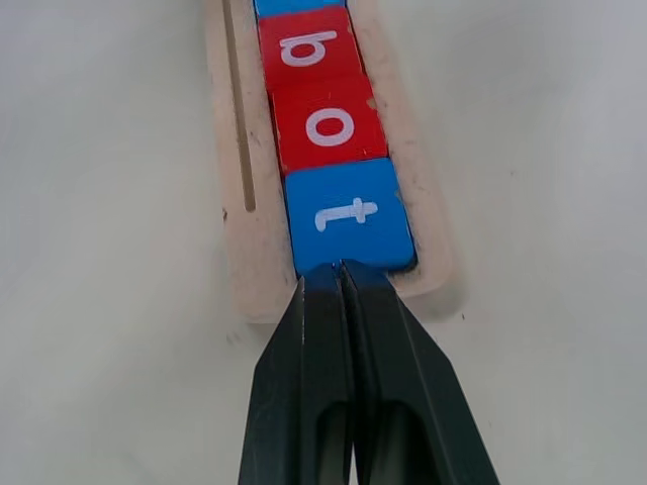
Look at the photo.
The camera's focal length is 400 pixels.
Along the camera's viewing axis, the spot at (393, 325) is 68 mm out.
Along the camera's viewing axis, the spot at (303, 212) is 108 mm out.
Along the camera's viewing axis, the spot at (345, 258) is 101 mm out.
